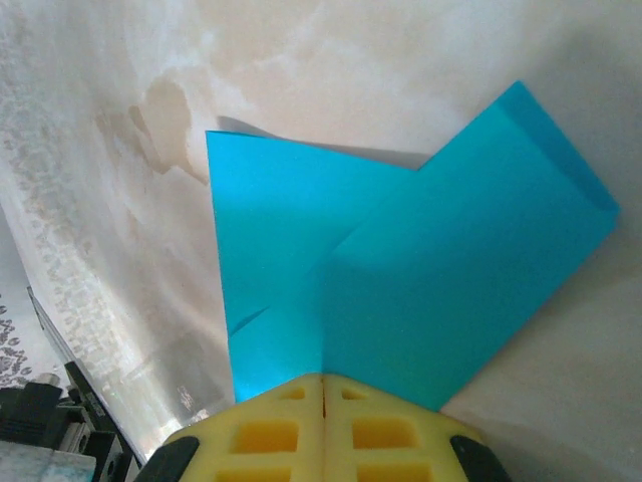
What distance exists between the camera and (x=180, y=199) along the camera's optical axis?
0.12m

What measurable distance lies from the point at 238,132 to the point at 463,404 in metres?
0.07

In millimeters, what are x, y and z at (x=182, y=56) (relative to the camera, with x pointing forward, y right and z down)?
(95, -34, -46)

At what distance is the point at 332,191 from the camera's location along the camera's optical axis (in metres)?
0.07

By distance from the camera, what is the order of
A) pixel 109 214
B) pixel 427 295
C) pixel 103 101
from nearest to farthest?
pixel 427 295
pixel 103 101
pixel 109 214

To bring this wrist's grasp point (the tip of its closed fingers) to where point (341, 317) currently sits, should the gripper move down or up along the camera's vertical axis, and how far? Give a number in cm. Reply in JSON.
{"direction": "up", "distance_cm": 2.1}

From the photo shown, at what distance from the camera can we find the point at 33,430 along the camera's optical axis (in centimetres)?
8.7

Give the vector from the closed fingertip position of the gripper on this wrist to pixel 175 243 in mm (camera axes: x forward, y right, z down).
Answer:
(40, -50, -36)

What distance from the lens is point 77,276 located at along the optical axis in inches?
11.10

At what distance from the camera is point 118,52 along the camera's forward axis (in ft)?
0.39

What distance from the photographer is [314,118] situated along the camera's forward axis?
0.07 metres

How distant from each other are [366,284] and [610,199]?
0.04 meters

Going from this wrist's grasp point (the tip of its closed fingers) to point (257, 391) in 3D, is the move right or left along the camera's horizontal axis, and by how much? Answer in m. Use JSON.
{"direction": "left", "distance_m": 0.019}

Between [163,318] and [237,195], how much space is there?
0.10m

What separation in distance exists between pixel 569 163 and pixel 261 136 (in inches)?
2.26

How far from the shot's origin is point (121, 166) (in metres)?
0.15

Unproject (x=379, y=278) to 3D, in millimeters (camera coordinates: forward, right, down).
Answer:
(69, 10, 6)

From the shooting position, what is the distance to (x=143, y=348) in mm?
208

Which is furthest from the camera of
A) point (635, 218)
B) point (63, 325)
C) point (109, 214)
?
point (63, 325)

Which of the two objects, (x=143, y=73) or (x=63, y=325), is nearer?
(x=143, y=73)

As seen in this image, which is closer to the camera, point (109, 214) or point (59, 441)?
point (59, 441)

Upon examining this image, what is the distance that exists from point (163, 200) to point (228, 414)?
8.1 centimetres

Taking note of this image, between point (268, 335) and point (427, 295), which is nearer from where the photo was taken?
point (427, 295)

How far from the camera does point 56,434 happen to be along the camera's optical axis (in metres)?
0.09

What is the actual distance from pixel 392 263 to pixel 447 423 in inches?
1.16

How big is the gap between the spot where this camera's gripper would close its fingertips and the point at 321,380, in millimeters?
10

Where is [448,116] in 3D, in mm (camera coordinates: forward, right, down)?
(53, 17, -17)
